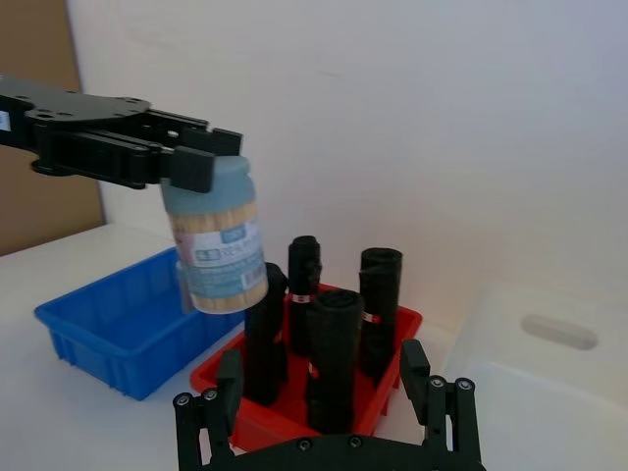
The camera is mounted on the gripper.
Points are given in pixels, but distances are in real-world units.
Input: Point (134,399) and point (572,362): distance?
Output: 51 cm.
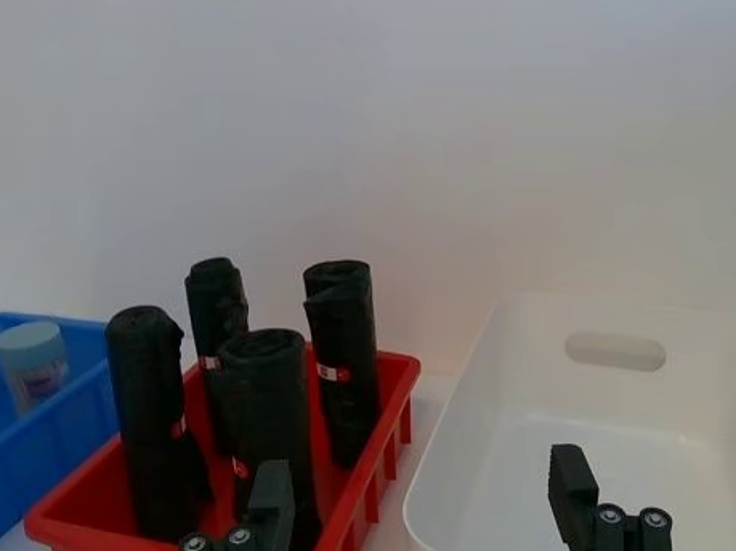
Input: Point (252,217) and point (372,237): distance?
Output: 12 cm.
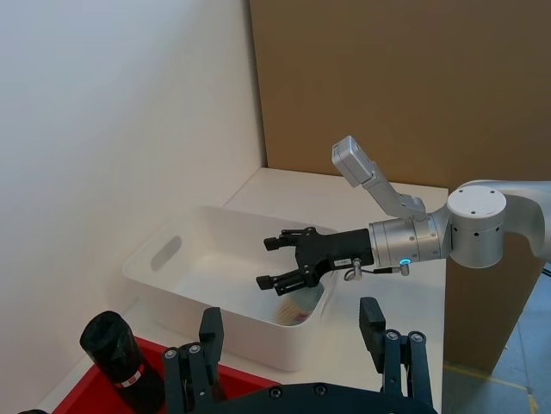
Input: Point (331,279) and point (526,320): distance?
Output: 123 cm.
